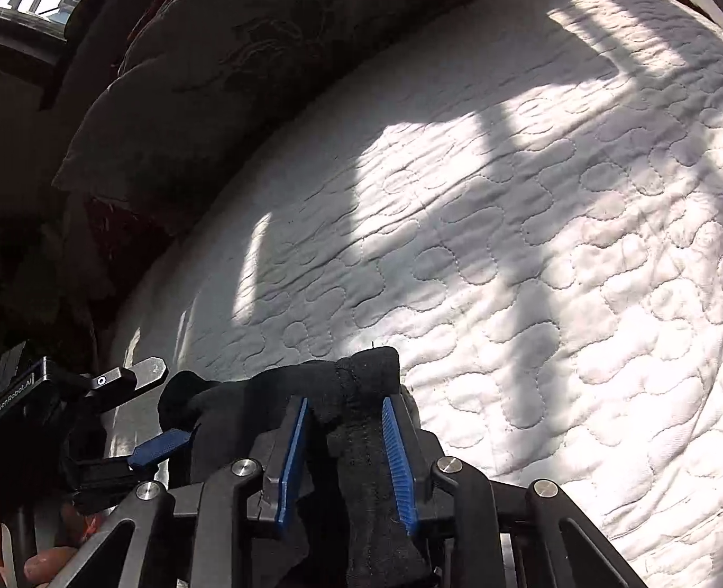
- Distance of point (487, 181) from camera < 0.3 m? Yes or no?
- yes
- Report the depth value at point (438, 539).
- 0.059 m
- Depth order question: does point (274, 253) come after point (107, 419) going away from the camera? Yes or no?
- no
- Estimate the camera's range to point (482, 84).
- 0.193 m
- Along the viewing direction, how far away is point (306, 270)?
- 0.225 m
- What's the distance from my viewpoint to point (461, 350)?
- 0.144 m
